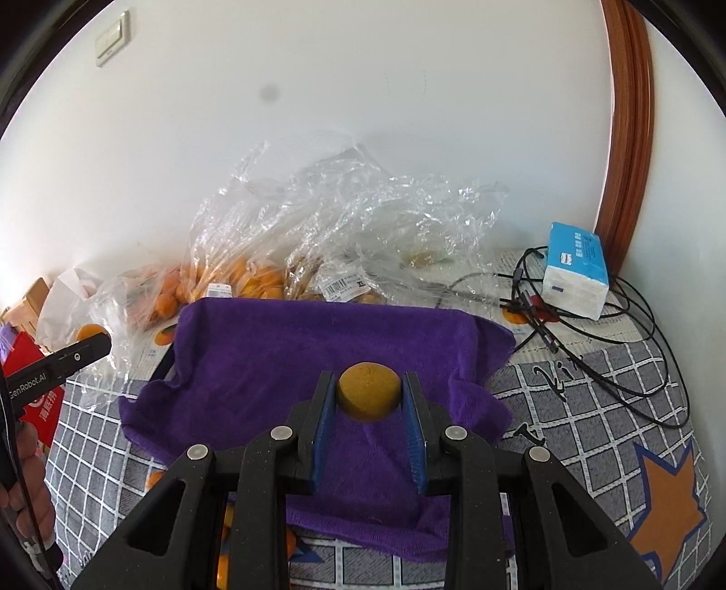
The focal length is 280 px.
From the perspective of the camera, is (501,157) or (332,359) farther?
(501,157)

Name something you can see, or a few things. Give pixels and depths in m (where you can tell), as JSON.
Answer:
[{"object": "round dull-yellow fruit", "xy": [369, 390], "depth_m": 0.108}, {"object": "wall switch plate", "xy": [111, 38]}]

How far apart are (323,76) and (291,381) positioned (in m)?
0.361

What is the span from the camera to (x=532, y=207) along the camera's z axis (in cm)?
36.2

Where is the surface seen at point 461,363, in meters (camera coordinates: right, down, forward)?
(0.080, 0.047, 0.227)

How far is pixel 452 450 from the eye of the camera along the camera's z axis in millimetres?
70

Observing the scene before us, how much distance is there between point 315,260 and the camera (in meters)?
0.335

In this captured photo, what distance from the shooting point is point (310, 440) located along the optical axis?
0.241ft

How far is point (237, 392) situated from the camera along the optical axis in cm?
25.7

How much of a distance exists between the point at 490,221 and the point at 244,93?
36.3 cm

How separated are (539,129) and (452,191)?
206 mm

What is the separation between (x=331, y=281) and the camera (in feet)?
1.030

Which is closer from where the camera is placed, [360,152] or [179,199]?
[360,152]

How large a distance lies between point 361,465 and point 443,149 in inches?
14.66

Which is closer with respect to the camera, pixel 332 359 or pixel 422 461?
pixel 422 461

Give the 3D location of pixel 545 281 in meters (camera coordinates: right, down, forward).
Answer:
(0.214, -0.033, 0.289)

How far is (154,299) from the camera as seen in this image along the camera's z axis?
325mm

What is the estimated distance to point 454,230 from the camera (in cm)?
31.8
